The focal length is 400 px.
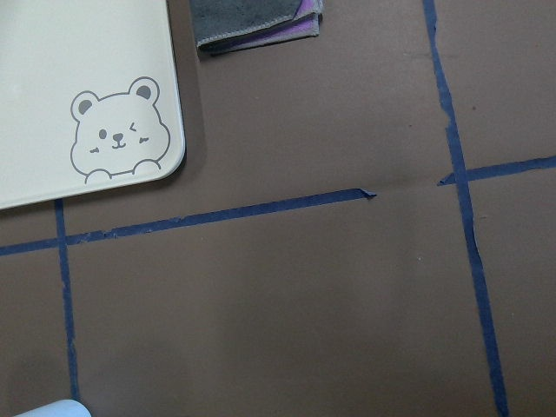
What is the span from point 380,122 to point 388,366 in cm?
21.6

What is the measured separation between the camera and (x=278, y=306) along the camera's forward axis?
37.2 centimetres

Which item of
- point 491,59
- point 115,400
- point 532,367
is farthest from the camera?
point 115,400

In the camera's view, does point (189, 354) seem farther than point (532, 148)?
Yes

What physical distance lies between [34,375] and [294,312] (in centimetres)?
28.4

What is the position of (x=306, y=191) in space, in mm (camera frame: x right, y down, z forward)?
(25, -15, 375)

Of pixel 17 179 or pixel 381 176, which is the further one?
pixel 17 179

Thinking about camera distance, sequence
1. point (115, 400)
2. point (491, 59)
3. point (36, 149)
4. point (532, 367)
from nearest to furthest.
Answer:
1. point (532, 367)
2. point (491, 59)
3. point (115, 400)
4. point (36, 149)

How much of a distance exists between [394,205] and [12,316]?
16.12 inches

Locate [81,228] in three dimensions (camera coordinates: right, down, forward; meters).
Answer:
(-0.205, 0.022, 0.417)

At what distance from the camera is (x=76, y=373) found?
15.98 inches

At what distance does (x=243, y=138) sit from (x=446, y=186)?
0.628ft

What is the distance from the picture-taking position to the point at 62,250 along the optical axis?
16.51 inches

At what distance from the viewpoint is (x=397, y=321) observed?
35.1cm

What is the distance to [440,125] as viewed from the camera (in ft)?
1.167

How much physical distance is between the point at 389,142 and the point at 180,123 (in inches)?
7.99

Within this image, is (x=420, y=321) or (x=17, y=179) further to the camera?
(x=17, y=179)

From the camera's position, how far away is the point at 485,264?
0.341m

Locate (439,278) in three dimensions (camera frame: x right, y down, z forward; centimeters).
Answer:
(13.8, 6.2, 34.7)

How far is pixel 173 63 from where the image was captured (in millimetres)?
407

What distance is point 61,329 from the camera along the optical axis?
0.413 m

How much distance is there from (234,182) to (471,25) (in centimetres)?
25.7

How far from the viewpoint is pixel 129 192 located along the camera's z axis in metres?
0.409
